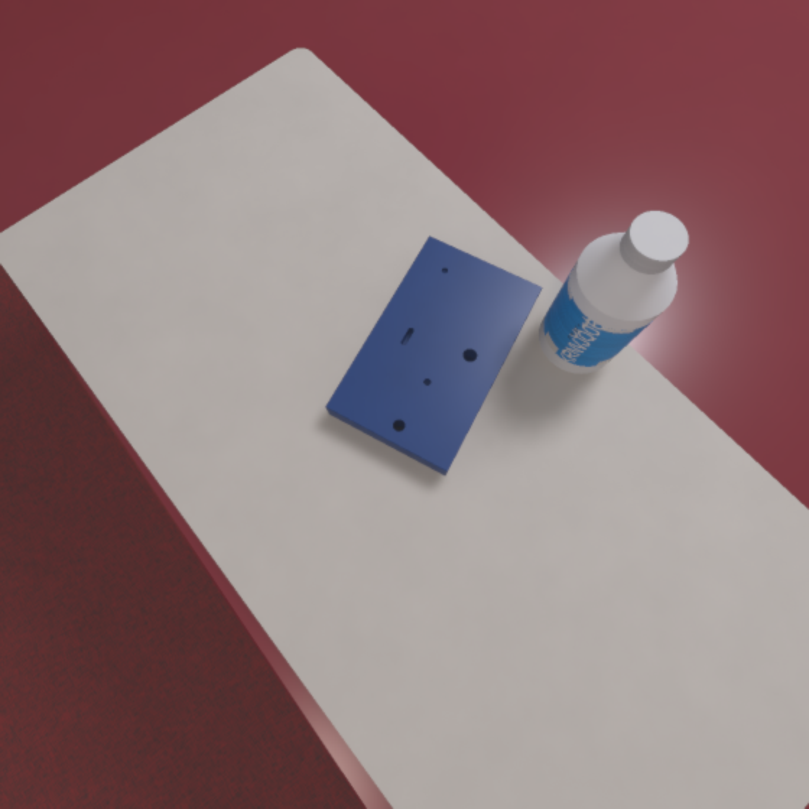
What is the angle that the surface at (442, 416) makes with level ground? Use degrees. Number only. 0
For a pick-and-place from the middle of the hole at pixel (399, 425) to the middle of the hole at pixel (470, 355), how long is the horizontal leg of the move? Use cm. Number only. 7.2
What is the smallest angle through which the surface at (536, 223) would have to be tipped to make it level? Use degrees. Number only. 0
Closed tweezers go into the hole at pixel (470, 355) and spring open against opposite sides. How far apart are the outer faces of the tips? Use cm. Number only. 1.0
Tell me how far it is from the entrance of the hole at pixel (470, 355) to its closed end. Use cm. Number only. 1.4
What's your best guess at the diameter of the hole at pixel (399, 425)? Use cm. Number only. 0.9
